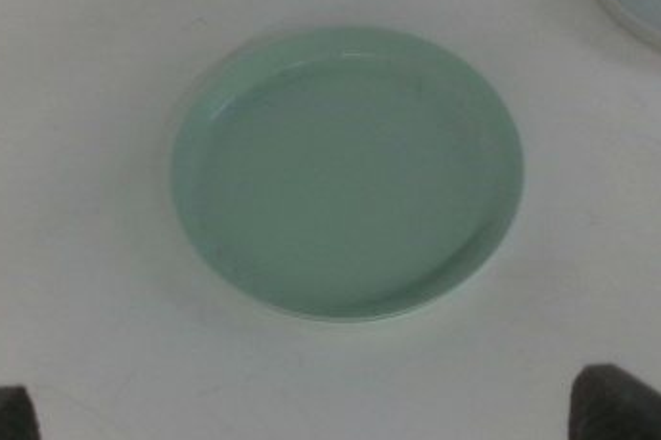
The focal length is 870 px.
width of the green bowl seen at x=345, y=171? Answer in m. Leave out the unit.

0.188

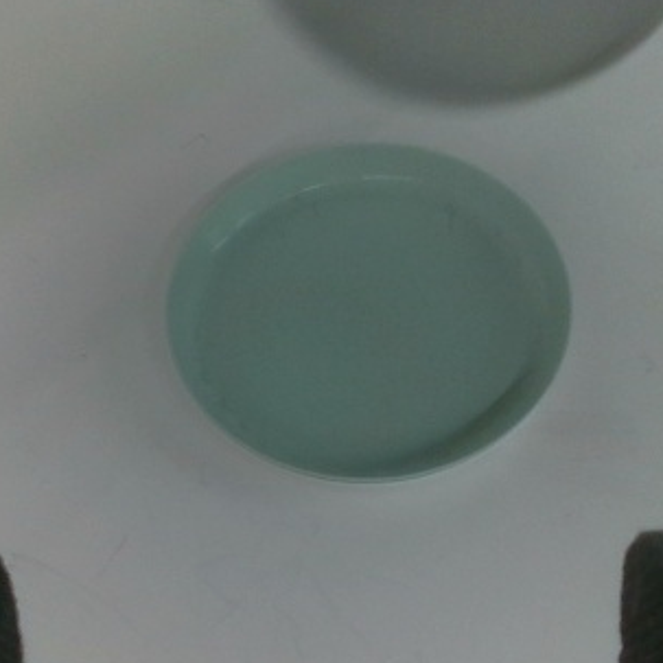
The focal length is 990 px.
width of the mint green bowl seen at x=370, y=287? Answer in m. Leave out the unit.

0.187

